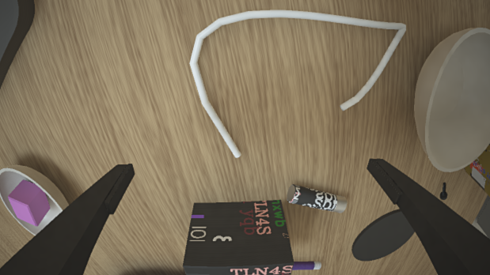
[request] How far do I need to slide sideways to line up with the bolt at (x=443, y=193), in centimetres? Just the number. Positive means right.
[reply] +21.7
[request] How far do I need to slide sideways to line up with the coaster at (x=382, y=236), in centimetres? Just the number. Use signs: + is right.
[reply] +15.6
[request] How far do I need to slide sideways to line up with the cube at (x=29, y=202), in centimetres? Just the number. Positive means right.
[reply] -19.4
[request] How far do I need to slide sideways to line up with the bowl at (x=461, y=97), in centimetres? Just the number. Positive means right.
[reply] +18.2
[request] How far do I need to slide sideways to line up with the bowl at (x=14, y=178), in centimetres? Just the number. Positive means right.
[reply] -23.2
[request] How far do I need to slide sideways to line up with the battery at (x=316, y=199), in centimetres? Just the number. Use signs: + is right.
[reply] +5.4
